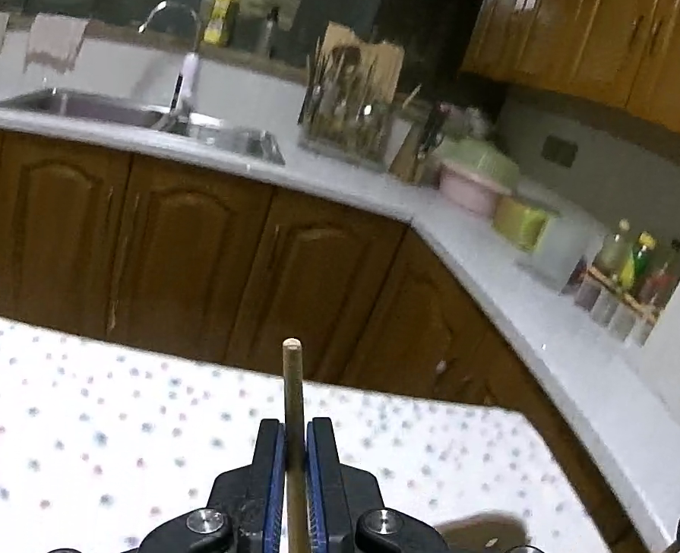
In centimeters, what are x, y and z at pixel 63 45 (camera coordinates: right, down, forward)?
(-90.2, -81.1, 124.8)

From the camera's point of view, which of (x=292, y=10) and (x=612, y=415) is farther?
(x=292, y=10)

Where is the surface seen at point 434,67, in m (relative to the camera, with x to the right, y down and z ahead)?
(0.395, -0.842, 1.735)

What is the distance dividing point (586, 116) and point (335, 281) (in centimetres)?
99.4

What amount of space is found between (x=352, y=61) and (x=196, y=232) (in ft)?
2.374

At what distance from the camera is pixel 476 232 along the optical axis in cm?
127.6

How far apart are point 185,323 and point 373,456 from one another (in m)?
0.914

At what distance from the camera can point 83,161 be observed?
38.40 inches

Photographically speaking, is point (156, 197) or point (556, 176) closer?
point (156, 197)

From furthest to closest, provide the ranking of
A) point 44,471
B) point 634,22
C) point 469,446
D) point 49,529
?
1. point 634,22
2. point 469,446
3. point 44,471
4. point 49,529

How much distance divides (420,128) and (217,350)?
3.159 ft

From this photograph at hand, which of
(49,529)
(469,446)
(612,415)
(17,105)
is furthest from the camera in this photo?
(17,105)

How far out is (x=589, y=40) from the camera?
100.8cm

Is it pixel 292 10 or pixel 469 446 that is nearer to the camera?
pixel 469 446

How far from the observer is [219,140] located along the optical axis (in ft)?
3.997

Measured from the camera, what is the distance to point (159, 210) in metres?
1.075

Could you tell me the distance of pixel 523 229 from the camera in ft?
3.456

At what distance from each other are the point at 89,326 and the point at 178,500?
1.028 m

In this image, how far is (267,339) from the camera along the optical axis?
1.300 m

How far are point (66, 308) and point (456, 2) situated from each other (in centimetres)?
180.7

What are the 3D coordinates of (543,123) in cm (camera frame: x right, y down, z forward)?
(77.7, -58.4, 159.6)

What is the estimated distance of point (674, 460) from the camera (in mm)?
532

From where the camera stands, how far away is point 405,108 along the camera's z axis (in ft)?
4.830
